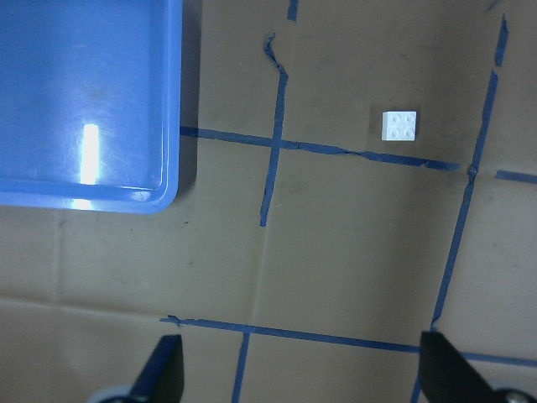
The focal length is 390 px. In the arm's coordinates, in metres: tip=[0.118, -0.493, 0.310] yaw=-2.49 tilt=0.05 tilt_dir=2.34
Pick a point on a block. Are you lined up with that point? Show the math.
Block: at (398, 122)
Where the gripper would land: (279, 213)
Gap right in the picture: about 0.133 m
Gap up in the picture: about 0.105 m
Picture right, in the arm's axes = (cos(yaw), sin(yaw)) = (cos(-2.49), sin(-2.49)) = (-0.795, -0.606)
Picture up, in the arm's axes = (-sin(yaw), cos(yaw)) = (0.606, -0.795)
Move = gap right * picture right + gap up * picture up = 0.133 * (-0.795, -0.606) + 0.105 * (0.606, -0.795) = (-0.042, -0.164) m
New position = tip + move = (0.118, -0.493) + (-0.042, -0.164) = (0.076, -0.657) m
Distance to move = sqrt((-0.042)^2 + (-0.164)^2) = 0.169 m
Lined up (within 0.02 m)? 0.169 >= 0.02, so no
